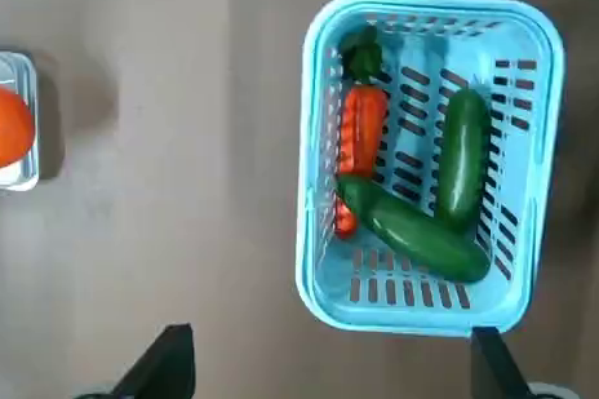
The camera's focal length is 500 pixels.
Input: Which half of the photo could be discarded by mistake without losing the green cucumber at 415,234, left or right?
Output: Left.
Input: To move the green cucumber to the centre of the picture, should it be slid right or left?
Output: Left.
Input: A hand reaching in from which edge of the photo is less likely to knock the basket at 495,45, right or left?
Output: Left.
